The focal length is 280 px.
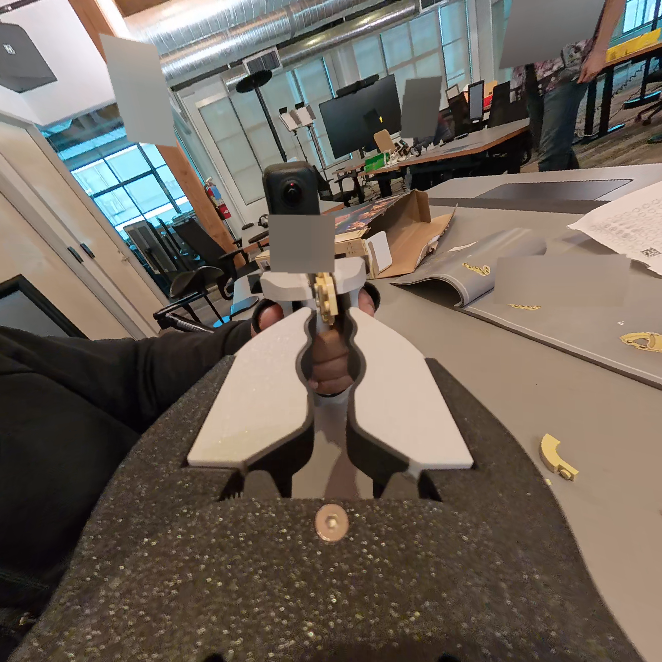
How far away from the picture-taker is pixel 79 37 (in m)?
2.910

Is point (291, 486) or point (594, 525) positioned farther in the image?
point (291, 486)

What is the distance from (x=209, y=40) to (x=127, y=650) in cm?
571.9

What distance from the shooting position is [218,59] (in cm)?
399.8

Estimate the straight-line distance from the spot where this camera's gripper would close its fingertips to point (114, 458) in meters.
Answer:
0.276

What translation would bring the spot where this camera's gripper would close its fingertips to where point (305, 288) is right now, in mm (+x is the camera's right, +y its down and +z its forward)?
(-12, -10, -16)

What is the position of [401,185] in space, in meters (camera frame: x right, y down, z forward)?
(1.148, -2.366, 4.522)

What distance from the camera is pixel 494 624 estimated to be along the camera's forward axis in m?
0.039

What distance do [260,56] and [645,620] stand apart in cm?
582.2

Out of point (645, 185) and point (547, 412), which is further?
point (645, 185)

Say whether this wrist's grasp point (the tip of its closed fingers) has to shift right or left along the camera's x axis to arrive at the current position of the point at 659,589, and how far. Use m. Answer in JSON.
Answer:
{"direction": "right", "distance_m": 0.142}

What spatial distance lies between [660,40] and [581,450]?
16.879 feet

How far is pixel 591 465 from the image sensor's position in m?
0.163

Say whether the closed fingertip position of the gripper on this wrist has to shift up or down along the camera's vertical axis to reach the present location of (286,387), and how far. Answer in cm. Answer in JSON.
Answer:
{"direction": "down", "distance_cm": 2.6}

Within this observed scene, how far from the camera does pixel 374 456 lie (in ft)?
0.229

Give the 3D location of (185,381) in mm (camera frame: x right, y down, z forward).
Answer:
(-171, 59, 326)

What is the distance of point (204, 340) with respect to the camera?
336mm

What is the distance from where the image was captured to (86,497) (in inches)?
8.99

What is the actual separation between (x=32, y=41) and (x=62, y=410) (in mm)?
4853

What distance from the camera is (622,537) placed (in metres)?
0.136

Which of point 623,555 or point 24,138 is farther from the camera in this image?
point 24,138

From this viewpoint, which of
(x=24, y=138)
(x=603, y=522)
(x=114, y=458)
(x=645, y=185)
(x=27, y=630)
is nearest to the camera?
(x=603, y=522)

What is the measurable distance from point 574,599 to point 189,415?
8.4 centimetres

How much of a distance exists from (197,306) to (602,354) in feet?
13.841

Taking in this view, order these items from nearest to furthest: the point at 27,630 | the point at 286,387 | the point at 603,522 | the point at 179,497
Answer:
the point at 179,497 → the point at 286,387 → the point at 603,522 → the point at 27,630

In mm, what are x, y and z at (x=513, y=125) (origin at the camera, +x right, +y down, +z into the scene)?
(1482, -1672, 2258)

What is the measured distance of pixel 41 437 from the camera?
0.765ft
